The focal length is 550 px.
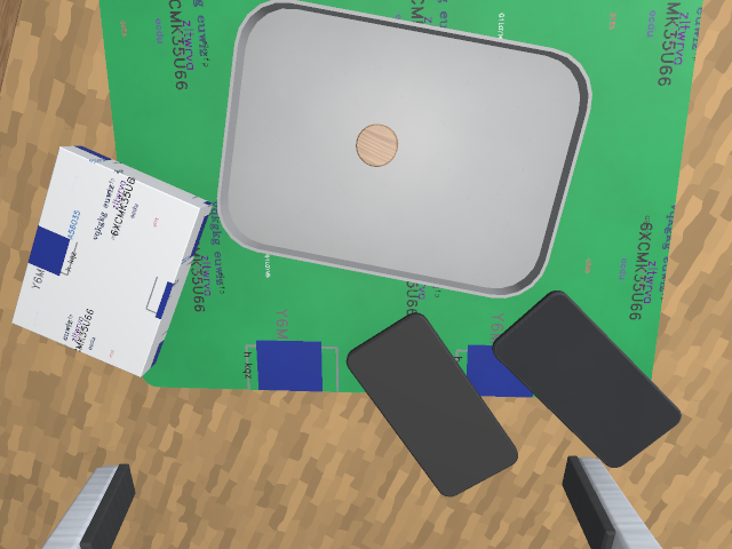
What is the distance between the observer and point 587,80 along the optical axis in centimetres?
37.2

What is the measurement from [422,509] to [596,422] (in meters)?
0.167

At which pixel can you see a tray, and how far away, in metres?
[447,167], 0.411 metres

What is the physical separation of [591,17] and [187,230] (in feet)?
1.059

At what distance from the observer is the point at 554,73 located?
15.35 inches

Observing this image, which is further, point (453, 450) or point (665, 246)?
point (453, 450)

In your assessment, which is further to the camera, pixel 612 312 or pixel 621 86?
pixel 612 312

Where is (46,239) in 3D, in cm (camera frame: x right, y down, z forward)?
(-24.1, -2.6, 41.7)

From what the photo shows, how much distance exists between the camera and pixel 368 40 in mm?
392

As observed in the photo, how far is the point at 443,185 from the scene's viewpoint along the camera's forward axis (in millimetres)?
414

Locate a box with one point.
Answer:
[109,260]

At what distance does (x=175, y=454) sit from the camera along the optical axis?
49.2 cm

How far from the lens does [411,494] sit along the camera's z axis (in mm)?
486

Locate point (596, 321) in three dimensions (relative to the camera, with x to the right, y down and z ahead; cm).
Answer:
(18.1, 3.7, 43.6)

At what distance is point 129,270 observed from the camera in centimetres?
41.9

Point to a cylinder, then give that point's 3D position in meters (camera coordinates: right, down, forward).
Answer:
[376,144], at (0.007, -0.087, 0.372)

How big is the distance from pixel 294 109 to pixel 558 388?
298 mm

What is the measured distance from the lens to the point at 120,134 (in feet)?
1.390

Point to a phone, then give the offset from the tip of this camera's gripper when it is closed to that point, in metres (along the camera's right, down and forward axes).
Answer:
[431, 405], offset (0.057, 0.063, 0.330)

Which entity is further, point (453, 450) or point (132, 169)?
point (453, 450)

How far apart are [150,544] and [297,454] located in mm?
175
